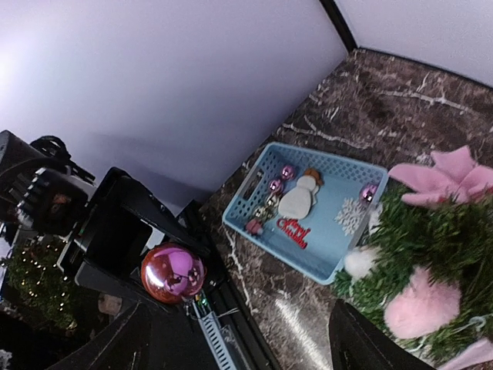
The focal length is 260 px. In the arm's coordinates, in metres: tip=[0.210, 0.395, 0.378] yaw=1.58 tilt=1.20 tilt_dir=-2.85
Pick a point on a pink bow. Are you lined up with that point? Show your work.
Pink bow: pixel (457, 177)
Where the gripper would land if lowered straight down: (379, 335)
Error right in the picture ≈ 0.134 m
Error up in the picture ≈ 0.093 m
Picture right, in the arm's axes = (cos(yaw), sin(yaw)) = (cos(1.58), sin(1.58)) = (-0.009, 1.000)
Picture up, in the arm's axes = (-sin(yaw), cos(yaw)) = (-1.000, -0.009)
Move = error right × picture right + error up × picture up = 0.134 × (-0.009, 1.000) + 0.093 × (-1.000, -0.009) = (-0.094, 0.133) m
New position = tip + move = (0.210, 0.395) + (-0.094, 0.133) = (0.116, 0.528) m
Length of the move = √((-0.094)² + 0.133²) = 0.163 m
Lined up (within 0.02 m)? 0.163 ≥ 0.02, so no
